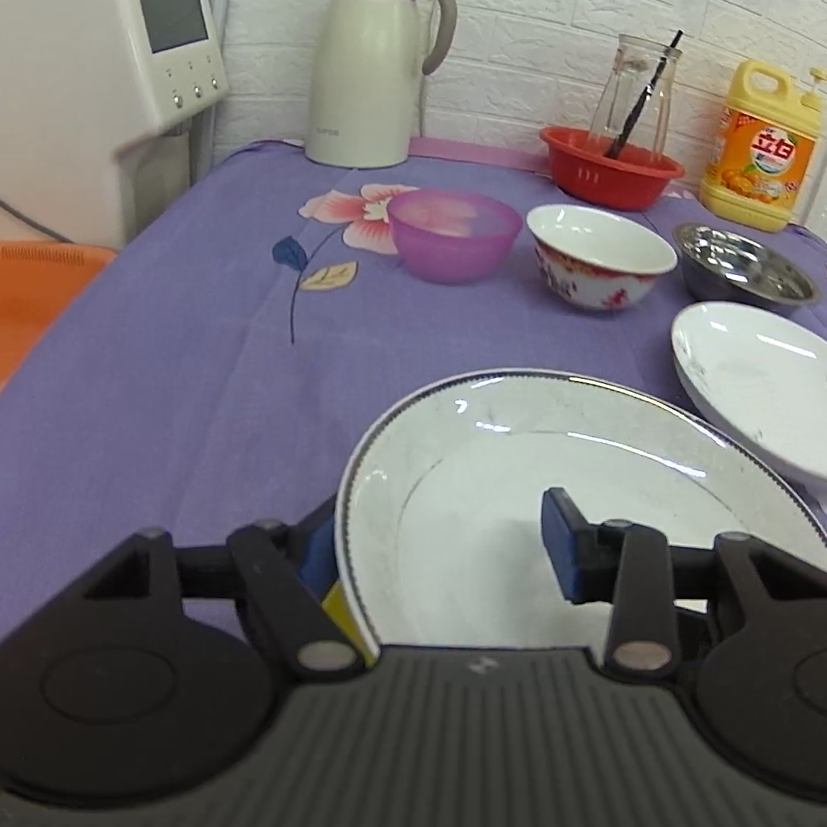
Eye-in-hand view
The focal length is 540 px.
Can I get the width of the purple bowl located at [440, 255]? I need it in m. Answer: 0.086
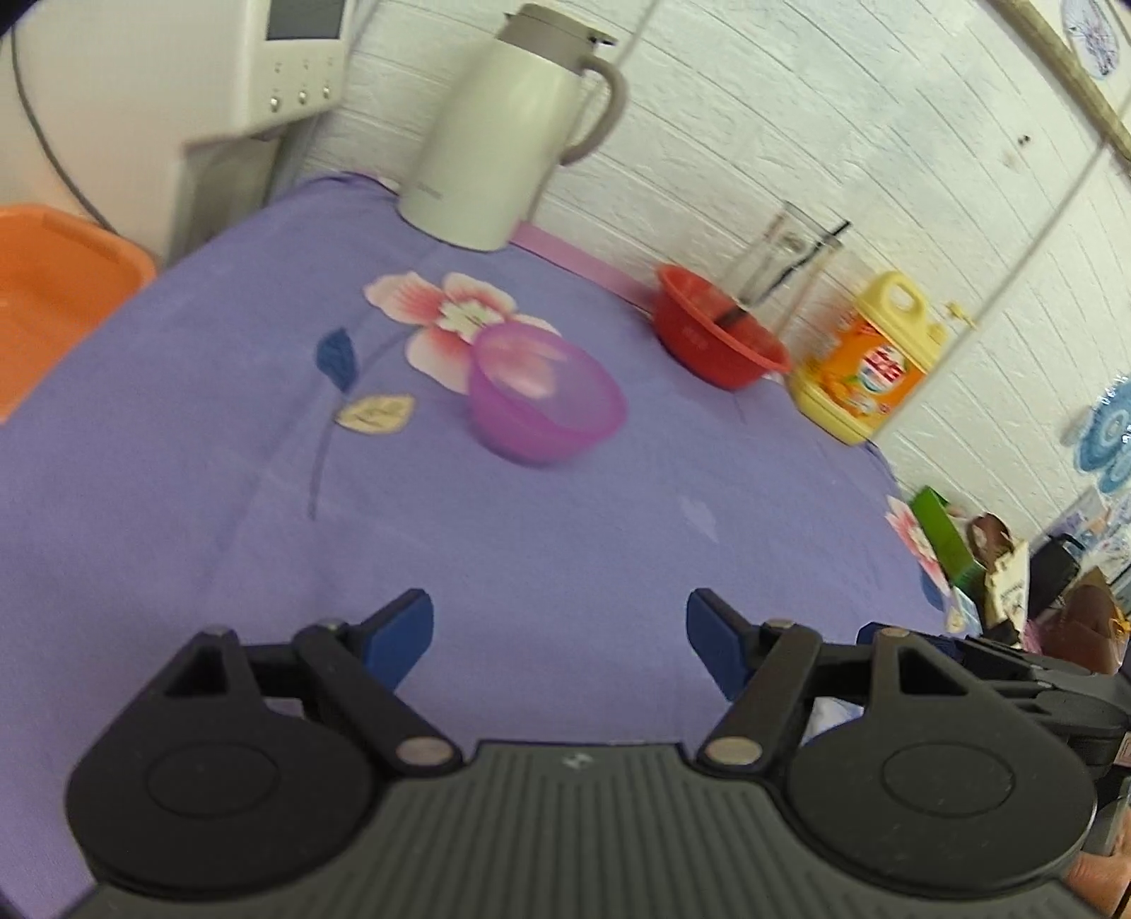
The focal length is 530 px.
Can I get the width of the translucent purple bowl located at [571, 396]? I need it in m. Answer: 0.093
